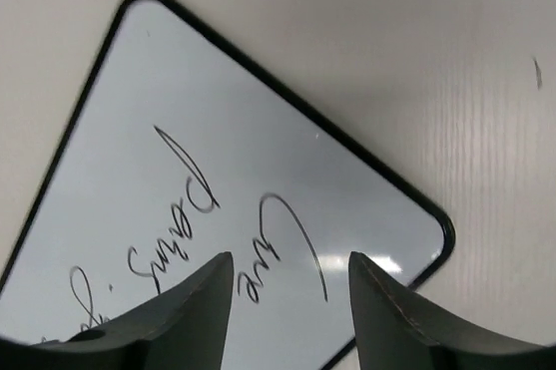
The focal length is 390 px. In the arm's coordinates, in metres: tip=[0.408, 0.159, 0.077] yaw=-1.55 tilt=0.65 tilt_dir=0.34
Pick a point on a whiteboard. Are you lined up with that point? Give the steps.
Whiteboard: at (172, 222)
Spot straight below the gripper: (318, 219)
Gap right in the image ≈ -0.088 m
Gap up in the image ≈ -0.008 m
Image right, in the arm's axes = (cos(yaw), sin(yaw)) = (cos(-1.55), sin(-1.55)) = (0.021, -1.000)
Image up, in the arm's axes = (-sin(yaw), cos(yaw)) = (1.000, 0.021)
Move = gap right · image right + gap up · image up = -0.088 · (0.021, -1.000) + (-0.008) · (1.000, 0.021) = (-0.010, 0.088) m
New position = tip + move = (0.408, 0.159) + (-0.010, 0.088) = (0.398, 0.247) m
Distance to move = √((-0.010)² + 0.088²) = 0.089 m
Lined up (within 0.02 m)? 0.089 ≥ 0.02, so no
